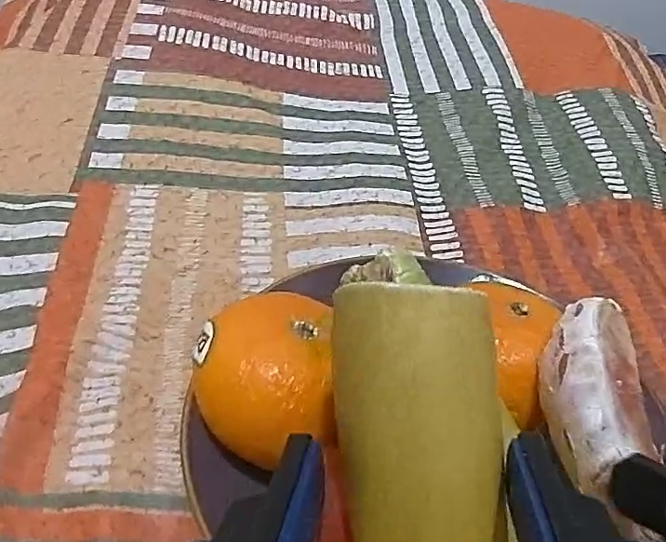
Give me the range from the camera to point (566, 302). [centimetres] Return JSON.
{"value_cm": 28.3}
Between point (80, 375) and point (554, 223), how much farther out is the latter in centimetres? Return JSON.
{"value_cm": 11.7}
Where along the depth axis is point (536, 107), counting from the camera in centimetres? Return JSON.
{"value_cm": 40.4}
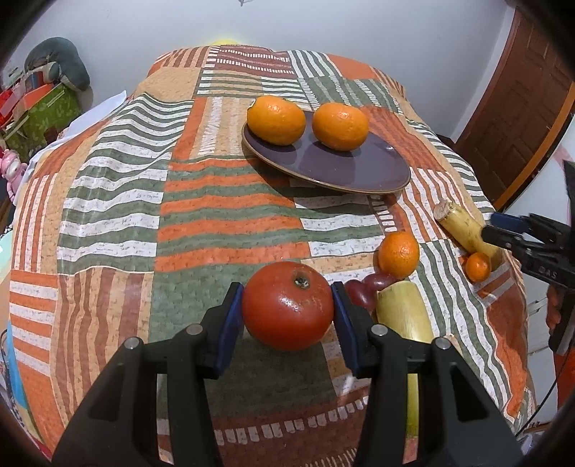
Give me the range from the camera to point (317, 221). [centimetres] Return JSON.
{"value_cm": 18.6}
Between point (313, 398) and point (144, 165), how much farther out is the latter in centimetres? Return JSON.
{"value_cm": 8.1}
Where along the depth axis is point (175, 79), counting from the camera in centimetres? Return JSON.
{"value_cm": 29.4}
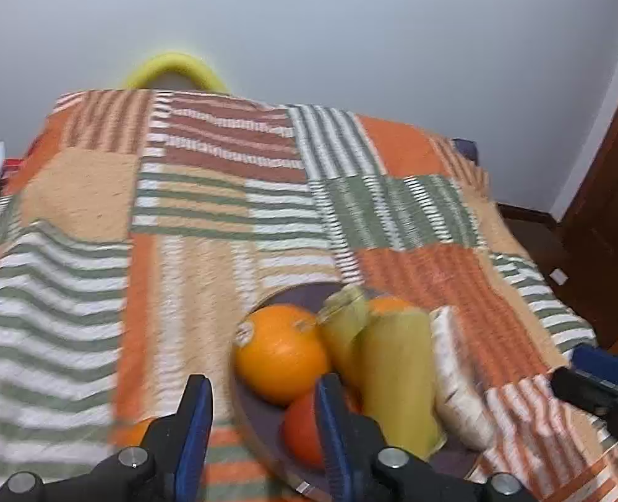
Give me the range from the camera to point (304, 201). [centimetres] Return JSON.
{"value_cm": 43.5}
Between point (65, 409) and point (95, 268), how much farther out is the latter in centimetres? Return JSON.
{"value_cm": 9.9}
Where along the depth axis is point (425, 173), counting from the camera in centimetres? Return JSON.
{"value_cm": 50.7}
